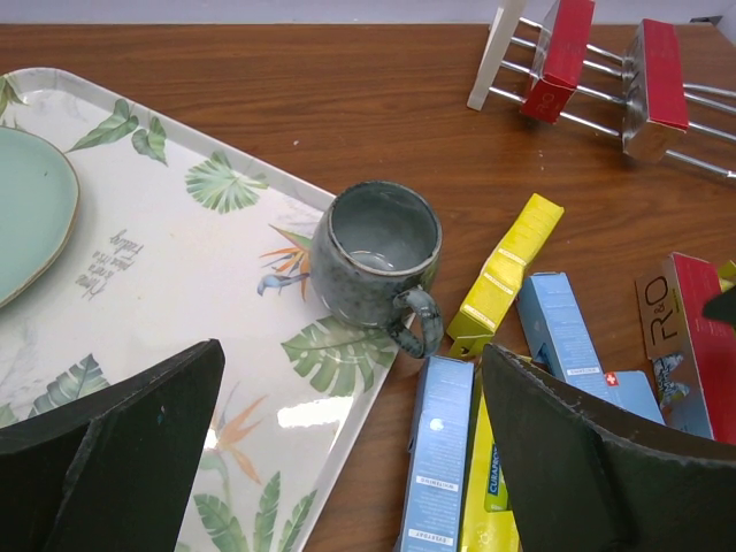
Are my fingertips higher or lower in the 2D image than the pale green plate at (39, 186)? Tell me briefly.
In the 2D image, the fingertips appear lower than the pale green plate at (39, 186).
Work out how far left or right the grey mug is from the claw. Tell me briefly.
For the grey mug: 1.1 cm right.
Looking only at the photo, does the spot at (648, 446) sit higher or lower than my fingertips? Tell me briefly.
The spot at (648, 446) is lower in the photo.
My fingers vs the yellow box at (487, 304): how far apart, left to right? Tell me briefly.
9.4 cm right, approximately.
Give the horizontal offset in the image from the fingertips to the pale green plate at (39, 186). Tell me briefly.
Close to 26.5 cm left.
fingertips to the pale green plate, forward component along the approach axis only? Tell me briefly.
Still 22.0 cm.
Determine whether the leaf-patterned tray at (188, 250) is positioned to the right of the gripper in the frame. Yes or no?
No.
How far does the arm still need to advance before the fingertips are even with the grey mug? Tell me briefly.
Something like 19.0 cm.
